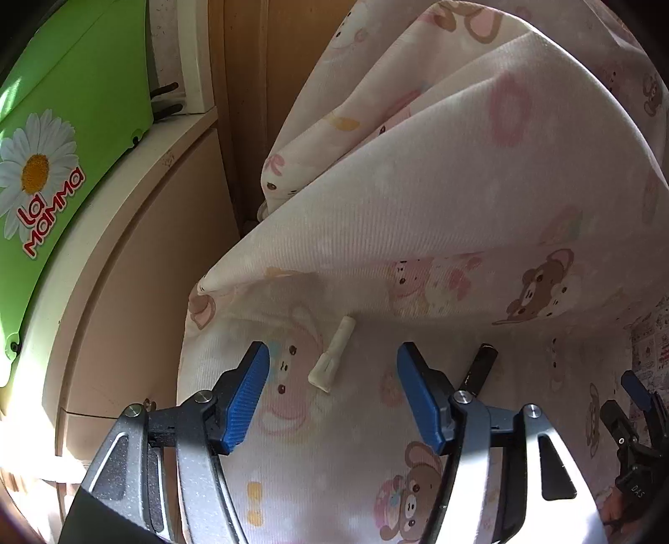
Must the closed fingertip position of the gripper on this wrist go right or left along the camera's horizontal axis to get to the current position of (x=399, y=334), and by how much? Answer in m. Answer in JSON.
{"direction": "right", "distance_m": 0.049}

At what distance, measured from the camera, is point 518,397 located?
0.163m

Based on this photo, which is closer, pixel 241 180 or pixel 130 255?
pixel 130 255

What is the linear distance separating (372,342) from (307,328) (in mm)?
47

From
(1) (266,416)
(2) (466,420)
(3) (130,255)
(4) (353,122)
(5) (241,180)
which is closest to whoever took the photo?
(2) (466,420)

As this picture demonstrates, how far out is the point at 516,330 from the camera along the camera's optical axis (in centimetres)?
18.3

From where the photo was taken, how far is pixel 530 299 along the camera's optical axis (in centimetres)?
14.5

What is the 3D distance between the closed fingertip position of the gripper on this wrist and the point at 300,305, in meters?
0.054

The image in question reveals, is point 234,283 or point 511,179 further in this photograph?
point 234,283

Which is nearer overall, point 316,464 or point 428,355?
point 316,464

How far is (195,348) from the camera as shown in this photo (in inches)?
6.35

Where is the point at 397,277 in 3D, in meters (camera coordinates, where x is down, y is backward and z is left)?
(-0.002, -0.166, -0.042)

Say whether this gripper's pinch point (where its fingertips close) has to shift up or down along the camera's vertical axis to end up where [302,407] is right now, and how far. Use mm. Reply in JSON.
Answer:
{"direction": "down", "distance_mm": 47}

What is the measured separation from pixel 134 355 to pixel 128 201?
186 millimetres

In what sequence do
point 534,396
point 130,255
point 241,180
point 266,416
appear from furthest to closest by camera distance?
point 241,180 > point 130,255 > point 534,396 > point 266,416

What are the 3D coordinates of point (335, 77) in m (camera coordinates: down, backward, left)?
(-0.147, -0.145, -0.002)

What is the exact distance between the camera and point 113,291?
7.72 inches

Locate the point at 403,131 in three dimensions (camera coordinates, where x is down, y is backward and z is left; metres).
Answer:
(-0.051, -0.075, -0.024)

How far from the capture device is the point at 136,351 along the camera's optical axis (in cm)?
24.6

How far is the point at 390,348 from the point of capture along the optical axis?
176 mm

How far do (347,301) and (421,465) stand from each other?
0.432ft

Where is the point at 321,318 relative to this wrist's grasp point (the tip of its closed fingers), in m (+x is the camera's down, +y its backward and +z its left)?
(-0.008, -0.048, 0.008)

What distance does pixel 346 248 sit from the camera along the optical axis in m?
0.113

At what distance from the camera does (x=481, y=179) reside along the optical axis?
0.077m

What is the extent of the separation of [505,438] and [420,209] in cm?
8.9

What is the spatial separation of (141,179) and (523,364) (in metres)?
0.423

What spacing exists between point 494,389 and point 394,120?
0.206 metres
